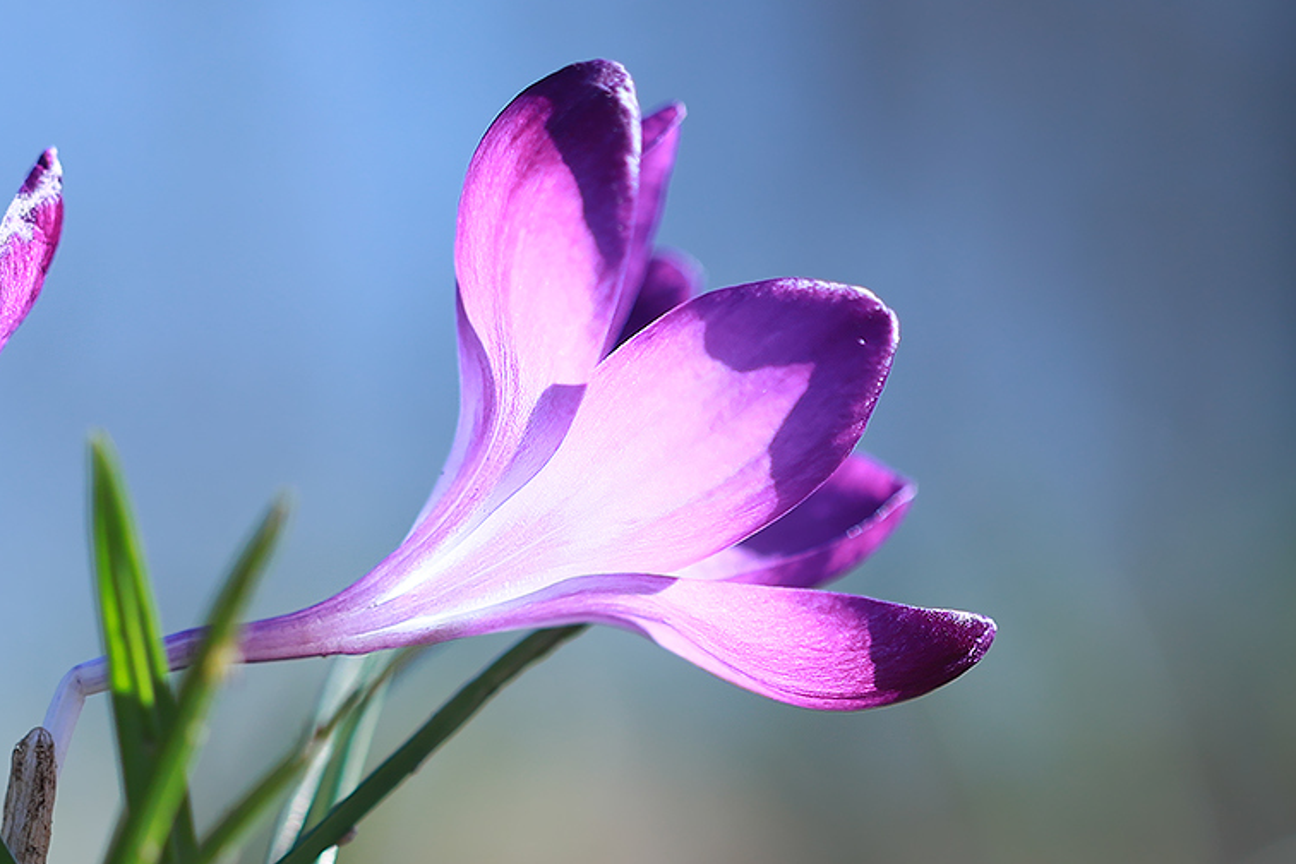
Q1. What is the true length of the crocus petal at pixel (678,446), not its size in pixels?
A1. 3.6 centimeters

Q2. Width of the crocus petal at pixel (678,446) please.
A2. 1.5 centimeters

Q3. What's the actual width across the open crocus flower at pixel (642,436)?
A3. 4.7 centimeters

